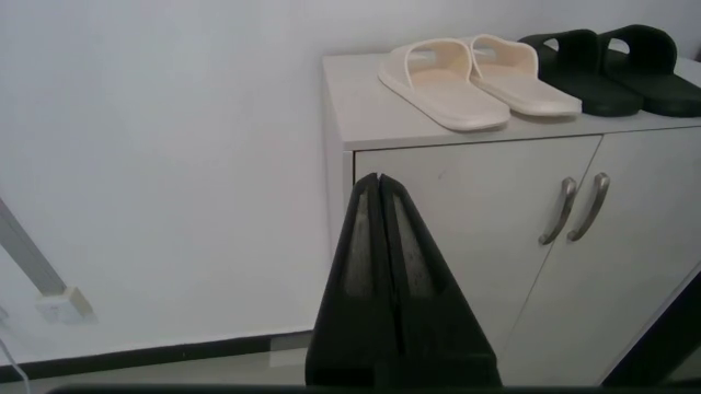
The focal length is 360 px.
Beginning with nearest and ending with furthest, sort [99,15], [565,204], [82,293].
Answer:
[565,204] < [99,15] < [82,293]

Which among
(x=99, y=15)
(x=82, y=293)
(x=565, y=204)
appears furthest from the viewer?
(x=82, y=293)

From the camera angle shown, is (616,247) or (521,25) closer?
(616,247)

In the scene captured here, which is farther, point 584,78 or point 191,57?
point 191,57

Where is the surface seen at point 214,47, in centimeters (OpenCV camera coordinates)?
(-17.4, -20.0, 46.2)

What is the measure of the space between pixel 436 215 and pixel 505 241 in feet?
0.312

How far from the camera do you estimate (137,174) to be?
1.773 feet

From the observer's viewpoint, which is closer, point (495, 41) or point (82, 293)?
point (495, 41)

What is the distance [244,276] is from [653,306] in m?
0.665

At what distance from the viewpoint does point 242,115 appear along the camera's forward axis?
0.514 m

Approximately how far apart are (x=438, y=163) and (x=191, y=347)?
0.723 metres

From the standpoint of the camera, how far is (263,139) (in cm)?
53.7

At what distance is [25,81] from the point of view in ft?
1.486

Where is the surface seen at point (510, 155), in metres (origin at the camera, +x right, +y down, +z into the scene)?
(0.140, -0.039, 0.305)

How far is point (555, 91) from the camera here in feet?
1.020

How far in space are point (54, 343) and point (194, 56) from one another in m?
0.673

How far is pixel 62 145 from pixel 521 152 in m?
0.588

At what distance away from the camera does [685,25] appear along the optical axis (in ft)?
1.807

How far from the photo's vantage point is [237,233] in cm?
62.5

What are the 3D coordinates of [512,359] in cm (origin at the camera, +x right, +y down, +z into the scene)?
(25.4, 24.5, 54.7)

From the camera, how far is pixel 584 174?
0.333m

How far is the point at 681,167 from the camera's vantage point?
1.153 ft

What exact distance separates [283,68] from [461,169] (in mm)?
304
